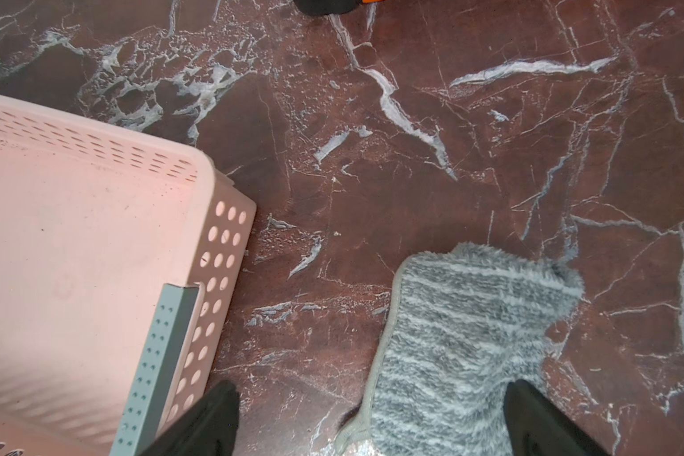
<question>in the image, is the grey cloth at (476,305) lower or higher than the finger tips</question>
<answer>higher</answer>
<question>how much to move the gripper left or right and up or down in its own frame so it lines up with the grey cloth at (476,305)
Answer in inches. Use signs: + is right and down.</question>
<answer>2.3, 1.0</answer>
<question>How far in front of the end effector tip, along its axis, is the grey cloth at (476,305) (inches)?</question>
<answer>2.7</answer>
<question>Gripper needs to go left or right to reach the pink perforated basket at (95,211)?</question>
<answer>left</answer>
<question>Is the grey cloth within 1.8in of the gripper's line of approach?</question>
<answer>no</answer>
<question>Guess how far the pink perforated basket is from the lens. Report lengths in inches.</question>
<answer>9.5</answer>
